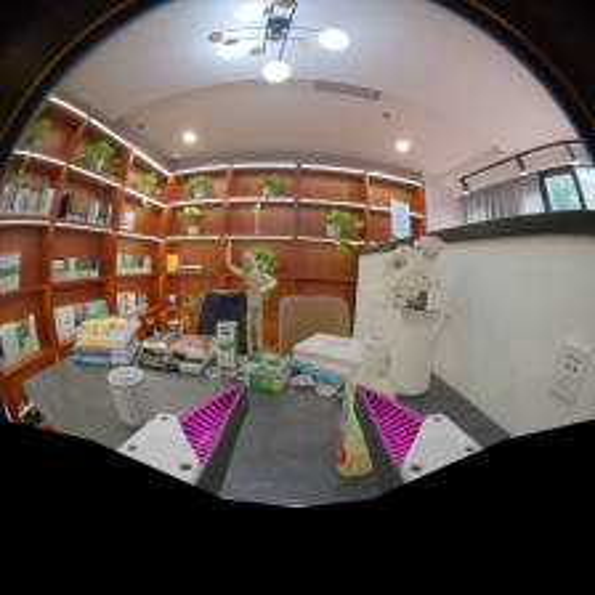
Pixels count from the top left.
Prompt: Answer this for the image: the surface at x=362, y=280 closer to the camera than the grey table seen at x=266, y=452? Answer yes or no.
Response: No.

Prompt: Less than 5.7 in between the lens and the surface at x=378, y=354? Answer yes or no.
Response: No.

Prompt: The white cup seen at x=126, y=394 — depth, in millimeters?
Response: ~287 mm.

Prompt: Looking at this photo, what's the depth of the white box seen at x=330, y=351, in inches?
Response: ~23.3 in.

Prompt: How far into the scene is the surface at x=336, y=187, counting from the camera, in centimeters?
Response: ~250.5 cm.

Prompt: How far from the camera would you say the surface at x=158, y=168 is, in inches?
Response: ~78.9 in.

